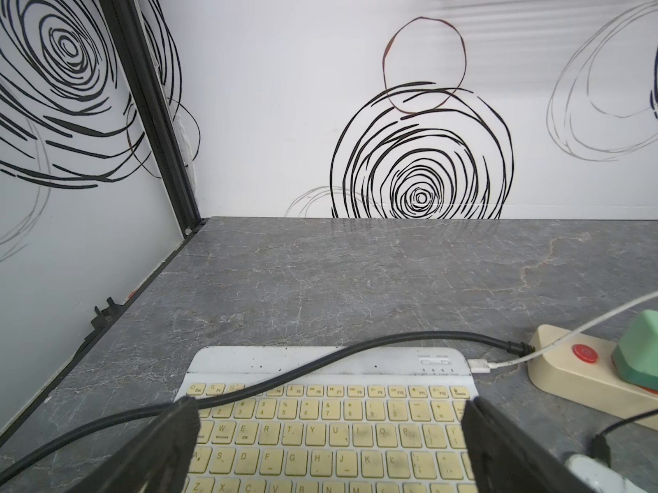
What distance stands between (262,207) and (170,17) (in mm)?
296

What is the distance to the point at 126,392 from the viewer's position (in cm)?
23.7

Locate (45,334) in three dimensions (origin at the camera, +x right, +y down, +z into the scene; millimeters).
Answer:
(-301, 87, 296)

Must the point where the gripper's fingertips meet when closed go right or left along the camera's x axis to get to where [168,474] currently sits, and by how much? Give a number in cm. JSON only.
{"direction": "left", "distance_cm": 4.8}

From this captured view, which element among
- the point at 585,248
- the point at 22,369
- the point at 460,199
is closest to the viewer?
the point at 22,369

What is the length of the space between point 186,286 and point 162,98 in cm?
29.1

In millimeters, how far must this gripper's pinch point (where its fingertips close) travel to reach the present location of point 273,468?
132

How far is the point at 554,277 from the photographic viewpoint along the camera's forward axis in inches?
13.23

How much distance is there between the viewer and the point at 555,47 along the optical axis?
385 mm

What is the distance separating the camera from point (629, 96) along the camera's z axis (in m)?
0.402

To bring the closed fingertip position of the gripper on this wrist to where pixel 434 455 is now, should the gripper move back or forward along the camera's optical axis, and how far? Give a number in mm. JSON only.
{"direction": "forward", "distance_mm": 93}

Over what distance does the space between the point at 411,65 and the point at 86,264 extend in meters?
0.507

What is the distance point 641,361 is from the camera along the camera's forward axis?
0.182 metres

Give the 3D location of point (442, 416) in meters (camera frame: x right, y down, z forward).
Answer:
(0.086, 0.121, 0.207)

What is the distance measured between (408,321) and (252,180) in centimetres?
37.2

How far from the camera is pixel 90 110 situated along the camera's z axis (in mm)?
354

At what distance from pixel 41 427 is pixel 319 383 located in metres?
0.218

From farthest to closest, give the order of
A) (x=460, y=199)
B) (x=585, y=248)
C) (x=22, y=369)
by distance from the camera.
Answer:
(x=460, y=199), (x=585, y=248), (x=22, y=369)

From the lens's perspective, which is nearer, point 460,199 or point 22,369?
point 22,369

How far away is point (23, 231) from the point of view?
281 millimetres

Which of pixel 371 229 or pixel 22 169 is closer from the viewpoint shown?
pixel 22 169

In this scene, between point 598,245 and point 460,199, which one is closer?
point 598,245

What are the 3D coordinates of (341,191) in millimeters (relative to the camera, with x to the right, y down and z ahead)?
(24, -94, 509)

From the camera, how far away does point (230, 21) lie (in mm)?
408

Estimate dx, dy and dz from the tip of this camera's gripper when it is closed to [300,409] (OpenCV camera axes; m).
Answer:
(-0.024, 0.069, 0.122)

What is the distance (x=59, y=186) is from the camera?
1.037 feet

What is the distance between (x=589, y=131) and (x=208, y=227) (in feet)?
2.066
